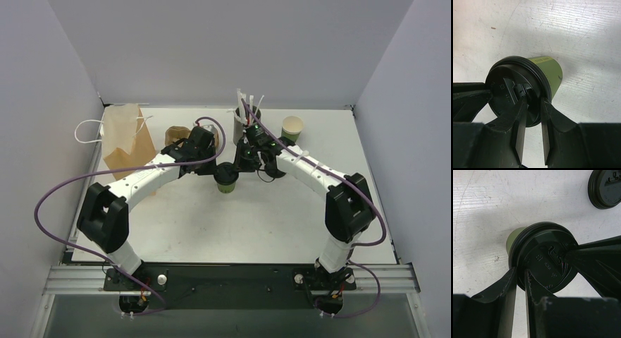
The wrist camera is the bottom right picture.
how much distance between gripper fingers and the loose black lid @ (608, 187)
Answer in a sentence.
The distance separating the loose black lid @ (608, 187) from the fingertips is 25.5 centimeters.
